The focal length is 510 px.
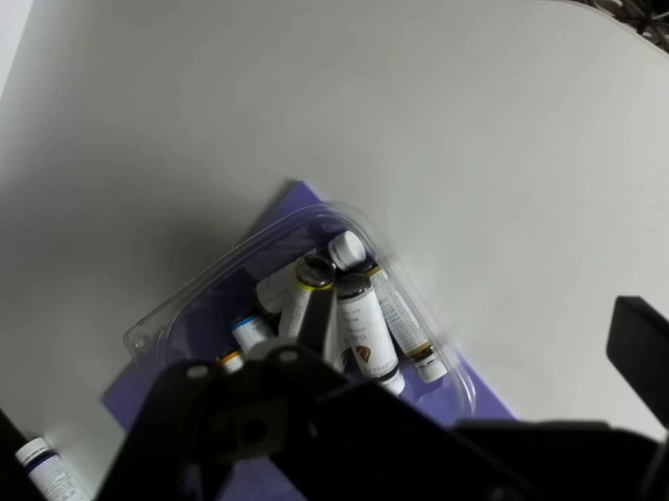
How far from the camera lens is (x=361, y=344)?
295mm

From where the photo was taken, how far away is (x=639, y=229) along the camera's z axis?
26.4cm

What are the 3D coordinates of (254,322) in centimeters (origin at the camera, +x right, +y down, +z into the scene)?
(-5.2, 4.7, 34.1)

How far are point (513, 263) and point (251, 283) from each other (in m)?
0.176

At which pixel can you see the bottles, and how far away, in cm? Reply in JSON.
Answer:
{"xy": [367, 326], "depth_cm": 29.1}

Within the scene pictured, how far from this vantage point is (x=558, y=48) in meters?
0.268

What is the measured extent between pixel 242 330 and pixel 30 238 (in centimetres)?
22.3

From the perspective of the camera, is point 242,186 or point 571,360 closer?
point 571,360

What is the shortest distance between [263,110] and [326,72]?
0.051 meters

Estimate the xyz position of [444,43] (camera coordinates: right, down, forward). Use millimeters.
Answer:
(63, -120, 291)

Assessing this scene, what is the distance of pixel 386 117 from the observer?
31.1 centimetres

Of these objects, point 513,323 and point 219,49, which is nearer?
point 513,323

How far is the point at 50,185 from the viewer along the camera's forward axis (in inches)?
16.77

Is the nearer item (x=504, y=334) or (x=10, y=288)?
(x=504, y=334)

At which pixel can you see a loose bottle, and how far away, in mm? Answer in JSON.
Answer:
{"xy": [52, 473], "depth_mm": 445}

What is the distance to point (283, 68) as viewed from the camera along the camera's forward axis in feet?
1.094

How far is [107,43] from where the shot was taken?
385mm

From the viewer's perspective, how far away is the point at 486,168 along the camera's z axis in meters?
0.291

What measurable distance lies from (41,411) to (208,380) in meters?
0.441
